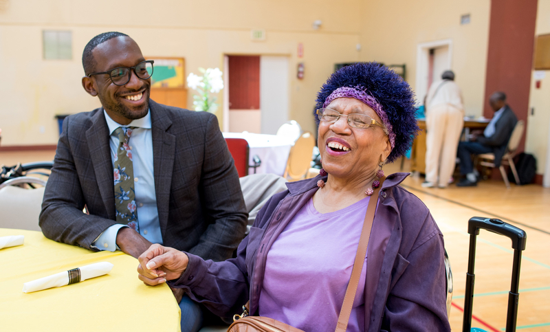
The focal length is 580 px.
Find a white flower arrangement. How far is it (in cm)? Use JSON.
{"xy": [205, 88], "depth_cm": 461.9}
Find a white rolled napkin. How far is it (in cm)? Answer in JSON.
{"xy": [68, 277], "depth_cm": 133.0}
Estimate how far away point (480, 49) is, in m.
6.505
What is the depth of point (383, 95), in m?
1.434
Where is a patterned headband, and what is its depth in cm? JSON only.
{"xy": [366, 101], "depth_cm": 143.2}
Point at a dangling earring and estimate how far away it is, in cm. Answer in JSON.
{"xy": [376, 181], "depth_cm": 144.4}
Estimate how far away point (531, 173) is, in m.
5.891
